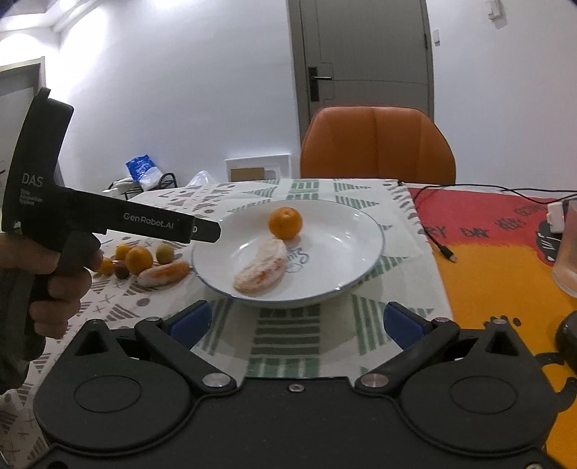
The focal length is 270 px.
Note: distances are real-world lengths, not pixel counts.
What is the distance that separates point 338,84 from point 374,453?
1.764m

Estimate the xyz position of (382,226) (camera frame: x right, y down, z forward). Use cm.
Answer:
(12.0, -1.7, 36.0)

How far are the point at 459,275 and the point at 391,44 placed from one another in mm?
1659

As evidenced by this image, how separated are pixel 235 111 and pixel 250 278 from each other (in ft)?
5.557

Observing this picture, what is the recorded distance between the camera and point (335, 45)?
52.94 inches

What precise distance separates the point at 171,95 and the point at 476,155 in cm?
197.5

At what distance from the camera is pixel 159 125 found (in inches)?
68.72

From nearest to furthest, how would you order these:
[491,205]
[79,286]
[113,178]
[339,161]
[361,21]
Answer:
[79,286], [491,205], [339,161], [361,21], [113,178]

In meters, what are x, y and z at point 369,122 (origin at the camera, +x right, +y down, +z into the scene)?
(0.229, -0.362, 0.764)

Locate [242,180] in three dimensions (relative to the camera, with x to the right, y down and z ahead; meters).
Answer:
(-0.377, -0.404, 1.823)

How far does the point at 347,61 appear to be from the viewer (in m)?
1.386

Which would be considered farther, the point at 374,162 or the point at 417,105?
the point at 417,105

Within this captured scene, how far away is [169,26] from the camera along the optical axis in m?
1.342

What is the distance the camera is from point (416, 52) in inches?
50.05

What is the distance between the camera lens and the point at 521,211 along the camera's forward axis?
1.280 ft

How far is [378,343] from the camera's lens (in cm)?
19.7

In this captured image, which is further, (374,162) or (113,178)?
(113,178)

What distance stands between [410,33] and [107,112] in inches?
95.03

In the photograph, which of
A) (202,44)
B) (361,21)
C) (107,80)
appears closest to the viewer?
(361,21)

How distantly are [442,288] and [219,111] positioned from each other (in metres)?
1.828

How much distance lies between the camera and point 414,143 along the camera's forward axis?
73.7 centimetres

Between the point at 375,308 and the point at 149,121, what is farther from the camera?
the point at 149,121

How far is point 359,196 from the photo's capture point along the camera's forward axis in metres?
0.465
